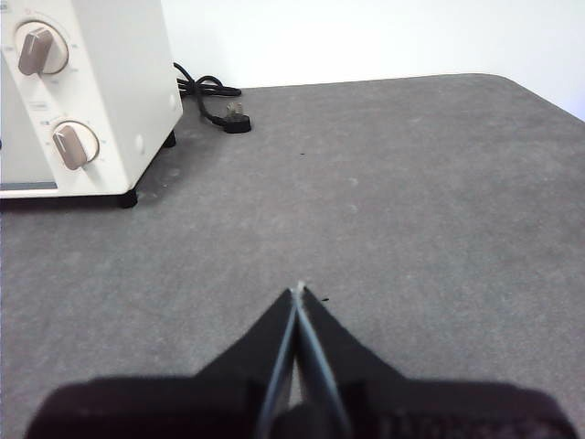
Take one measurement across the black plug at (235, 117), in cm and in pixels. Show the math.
Real size ≈ 3.3 cm
Edge pixels: (225, 117), (249, 117)
Apparent size = 249 - 225 = 24 px
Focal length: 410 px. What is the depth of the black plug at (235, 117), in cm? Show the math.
Depth = focal length × real size / apparent size = 410 × 3.3 / 24 = 56.4 cm
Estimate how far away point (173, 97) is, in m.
0.49
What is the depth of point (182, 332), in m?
0.27
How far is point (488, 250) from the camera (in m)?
0.33
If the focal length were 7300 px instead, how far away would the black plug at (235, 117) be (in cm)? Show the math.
Depth = focal length × real size / apparent size = 7300 × 3.3 / 24 = 1003.8 cm
